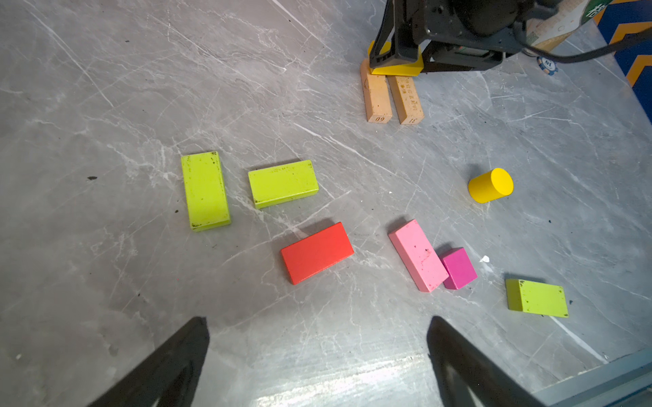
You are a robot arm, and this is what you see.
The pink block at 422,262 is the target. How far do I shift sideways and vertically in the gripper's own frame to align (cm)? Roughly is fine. Right 10 centimeters, down 6 centimeters
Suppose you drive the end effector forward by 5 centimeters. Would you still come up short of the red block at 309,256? Yep
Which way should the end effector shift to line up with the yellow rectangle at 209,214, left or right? Left
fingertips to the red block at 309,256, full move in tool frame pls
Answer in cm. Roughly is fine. Left 1 centimeter, down 4 centimeters, forward 9 centimeters
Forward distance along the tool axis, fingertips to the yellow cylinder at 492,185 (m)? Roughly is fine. 0.16 meters
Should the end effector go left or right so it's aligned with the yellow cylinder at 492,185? Right
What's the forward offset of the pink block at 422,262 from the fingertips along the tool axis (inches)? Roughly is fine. 4 inches
